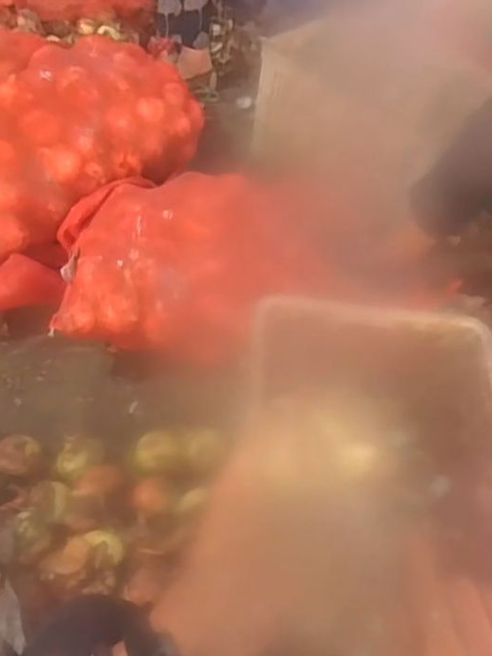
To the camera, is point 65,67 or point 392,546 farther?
point 65,67

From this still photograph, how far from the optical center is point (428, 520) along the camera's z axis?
35.11 inches

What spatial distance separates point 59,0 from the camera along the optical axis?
1.640 meters

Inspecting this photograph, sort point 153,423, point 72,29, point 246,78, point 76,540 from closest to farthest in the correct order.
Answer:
point 76,540
point 153,423
point 72,29
point 246,78

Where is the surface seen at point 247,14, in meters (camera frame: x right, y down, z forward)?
(-0.003, -1.027, 1.896)

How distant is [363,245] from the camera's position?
1157 mm

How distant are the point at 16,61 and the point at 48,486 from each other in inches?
45.07

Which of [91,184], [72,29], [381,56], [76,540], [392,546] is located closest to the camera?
[76,540]

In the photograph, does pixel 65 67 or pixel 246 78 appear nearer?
pixel 65 67

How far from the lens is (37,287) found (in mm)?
1101

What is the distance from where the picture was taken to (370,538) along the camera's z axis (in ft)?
3.026

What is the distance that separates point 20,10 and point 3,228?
0.786 meters

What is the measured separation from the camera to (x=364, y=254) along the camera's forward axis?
3.757 ft

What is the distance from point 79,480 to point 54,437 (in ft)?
0.538

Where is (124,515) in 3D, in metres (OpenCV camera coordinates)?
(-0.192, 0.296, 0.844)

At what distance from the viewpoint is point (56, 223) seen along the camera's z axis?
114.5cm

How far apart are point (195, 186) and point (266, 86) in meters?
0.481

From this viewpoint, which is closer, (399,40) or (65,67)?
(65,67)

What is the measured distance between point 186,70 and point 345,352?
3.684 feet

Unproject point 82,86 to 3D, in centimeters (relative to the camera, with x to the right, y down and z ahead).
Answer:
(-35.1, -51.0, 117.7)

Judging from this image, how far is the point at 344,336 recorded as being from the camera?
958 millimetres

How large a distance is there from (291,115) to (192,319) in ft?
2.181

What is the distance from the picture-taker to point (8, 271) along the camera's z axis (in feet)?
3.485
